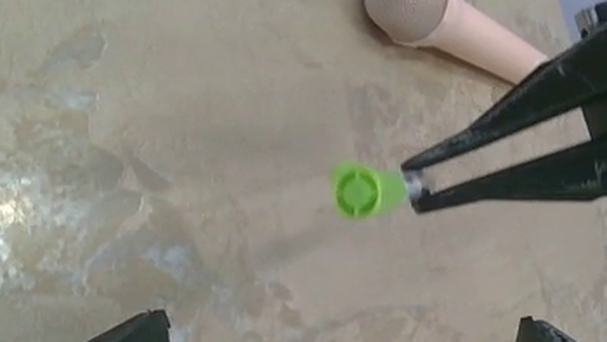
### How much is the width of the green cap near <365, 191>? I need it in cm. Answer in JSON.
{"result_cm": 1.2}

### In terms of distance to the camera, which is greater: the green cap near <365, 191> or the pink microphone near <411, 0>? Answer in JSON.
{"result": "pink microphone"}

